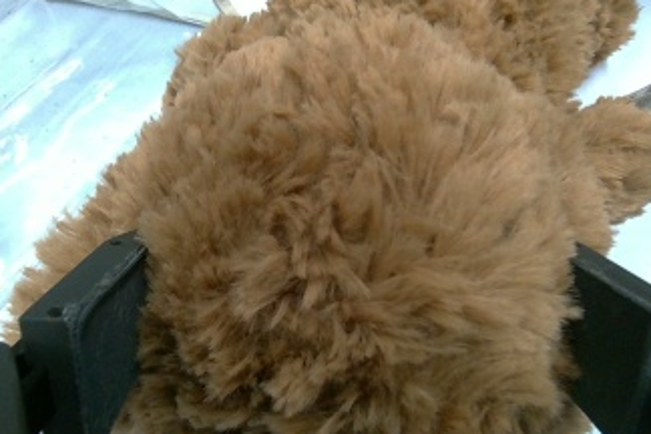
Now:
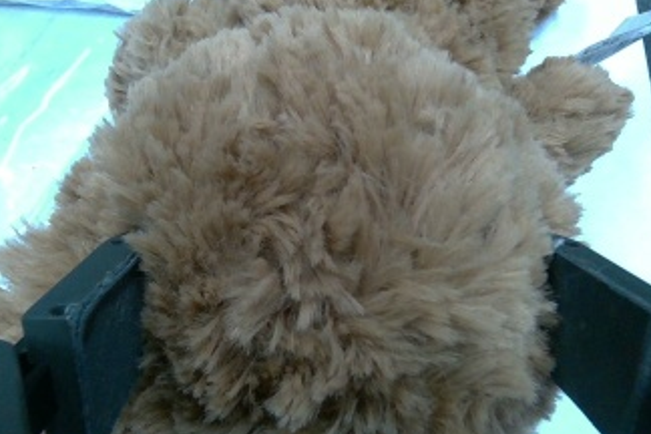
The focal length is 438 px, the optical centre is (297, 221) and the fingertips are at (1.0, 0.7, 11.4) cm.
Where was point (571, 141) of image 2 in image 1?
[629, 175]
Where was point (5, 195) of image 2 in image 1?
[45, 184]
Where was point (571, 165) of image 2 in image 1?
[626, 200]
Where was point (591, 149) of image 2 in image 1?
[648, 186]
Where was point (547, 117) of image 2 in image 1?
[608, 147]
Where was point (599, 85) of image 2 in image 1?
out of view
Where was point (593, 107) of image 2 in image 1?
out of view
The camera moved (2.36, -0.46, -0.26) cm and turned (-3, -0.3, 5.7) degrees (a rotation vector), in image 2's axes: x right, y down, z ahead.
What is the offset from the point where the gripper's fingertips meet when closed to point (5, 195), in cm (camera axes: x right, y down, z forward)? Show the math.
In image 1: (45, 184)
Lens distortion: small
With the camera's turn undone = (45, 184) rotated by (3, 0.3, -5.7) degrees = (43, 186)
Shift in x = 43 - 5 = 38 px
Pixels from centre = 43 - 297 = -254 px
Depth = (focal length × move right - pixels from centre × move ahead) / shift = (438 × 2.36 - (-254) × (-0.26)) / 38 = (1033.68 - 66.04) / 38 = 967.64 / 38 = 25.5 cm
Right of the camera ≈ -17.3 cm
Down from the camera ≈ -1.5 cm
Offset = (right, down, depth) - fingertips = (-17.3, -1.5, 25.5) - (1.0, 0.7, 11.4) = (-18.3, -2.2, 14.1) cm
Between the fingers? no
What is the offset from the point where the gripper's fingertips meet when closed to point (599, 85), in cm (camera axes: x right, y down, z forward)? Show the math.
In image 1: out of view, so can't triangulate
Depth ≈ 15.0 cm
Right of the camera ≈ 10.5 cm
Down from the camera ≈ -4.7 cm
Offset = (right, down, depth) - fingertips = (10.5, -4.7, 15.0) - (1.0, 0.7, 11.4) = (9.5, -5.4, 3.6) cm
Between the fingers? no
